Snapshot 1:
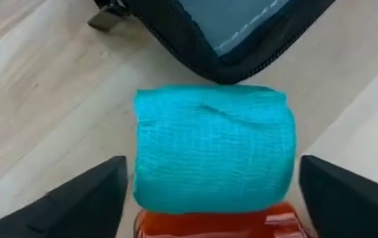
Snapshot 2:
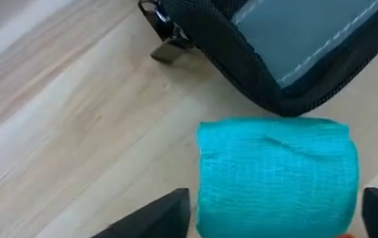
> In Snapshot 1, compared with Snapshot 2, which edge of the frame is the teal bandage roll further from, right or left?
right
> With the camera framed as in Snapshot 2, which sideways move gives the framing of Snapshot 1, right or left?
right
